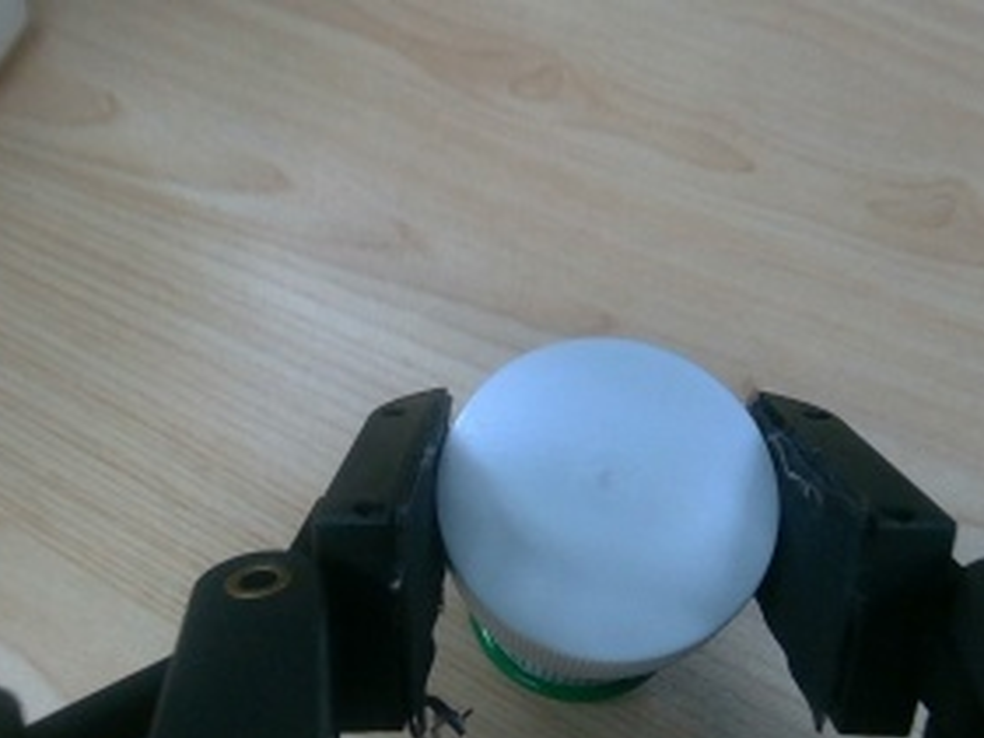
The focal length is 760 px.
the white plastic lid camera range (centimeters) = 8.2
the white plastic lid width (centimeters) = 3.8
